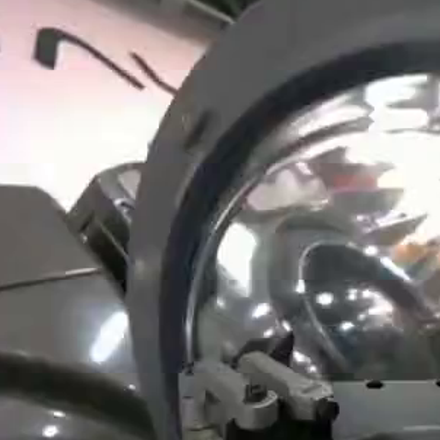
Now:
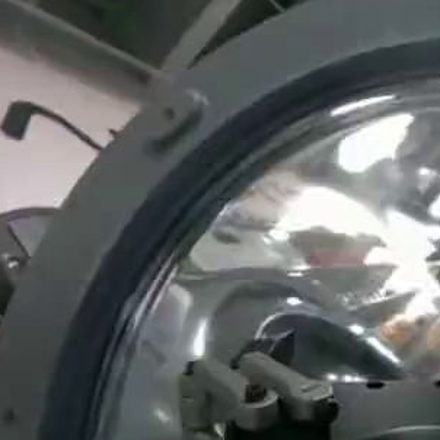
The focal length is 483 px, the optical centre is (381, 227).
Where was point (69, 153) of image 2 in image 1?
[101, 81]
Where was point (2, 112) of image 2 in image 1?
[32, 40]
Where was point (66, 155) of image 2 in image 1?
[98, 83]
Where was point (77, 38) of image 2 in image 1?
out of view
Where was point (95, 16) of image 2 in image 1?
out of view
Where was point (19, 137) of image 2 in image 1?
[52, 66]
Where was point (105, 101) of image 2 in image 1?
[122, 23]
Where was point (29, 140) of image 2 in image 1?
[62, 69]
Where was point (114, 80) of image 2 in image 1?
out of view
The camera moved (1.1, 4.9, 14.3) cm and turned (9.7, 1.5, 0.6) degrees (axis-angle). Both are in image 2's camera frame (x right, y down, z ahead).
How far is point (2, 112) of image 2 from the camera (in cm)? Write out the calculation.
Same point in image 1: (32, 40)
Lens distortion: too large to triangulate
Depth ≈ 213.7 cm
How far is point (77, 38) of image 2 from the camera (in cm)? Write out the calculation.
Same point in image 1: out of view, so can't triangulate
Depth ≈ 347.3 cm
